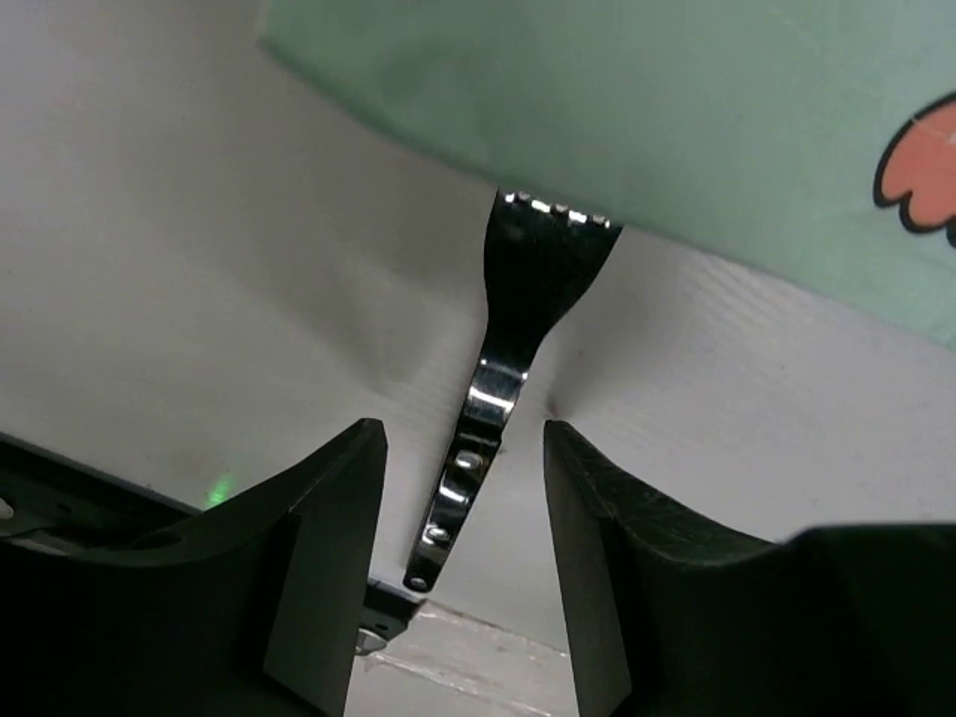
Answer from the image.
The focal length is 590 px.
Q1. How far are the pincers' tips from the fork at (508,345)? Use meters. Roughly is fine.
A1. 0.03 m.

